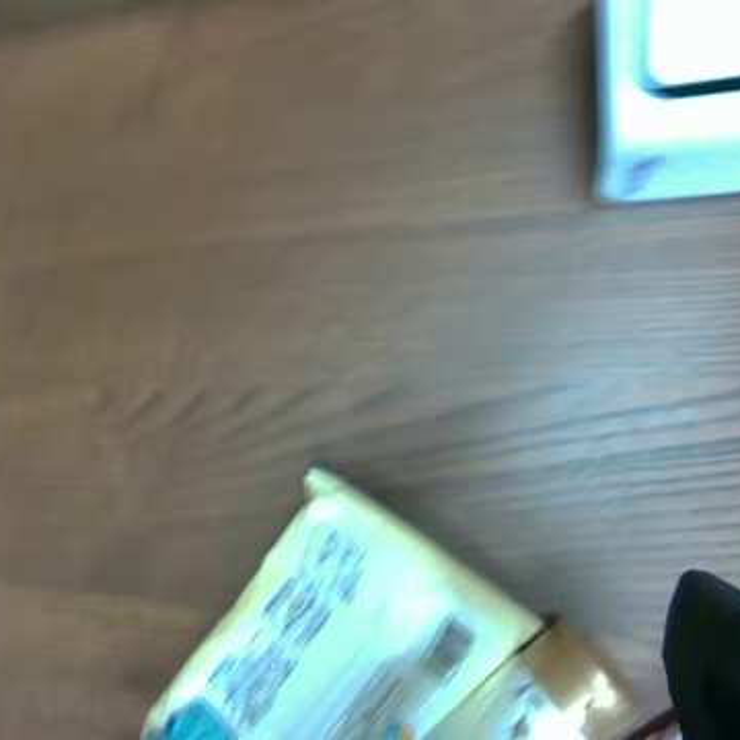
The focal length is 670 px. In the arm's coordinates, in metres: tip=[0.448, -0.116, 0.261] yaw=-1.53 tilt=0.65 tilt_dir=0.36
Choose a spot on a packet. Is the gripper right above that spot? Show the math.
Packet: at (366, 630)
Going straight down, the gripper lands at: (423, 515)
Offset right in the picture ≈ -0.026 m
Offset up in the picture ≈ -0.053 m
Picture right, in the arm's axes = (cos(yaw), sin(yaw)) = (cos(-1.53), sin(-1.53)) = (0.041, -0.999)
Picture up, in the arm's axes = (-sin(yaw), cos(yaw)) = (0.999, 0.041)
Move = offset right × picture right + offset up × picture up = -0.026 × (0.041, -0.999) + (-0.053) × (0.999, 0.041) = (-0.054, 0.024) m
Target = tip + move = (0.448, -0.116) + (-0.054, 0.024) = (0.394, -0.092) m
Length of the move = √((-0.054)² + 0.024²) = 0.059 m
Lined up (within 0.02 m)? 0.059 ≥ 0.02, so no
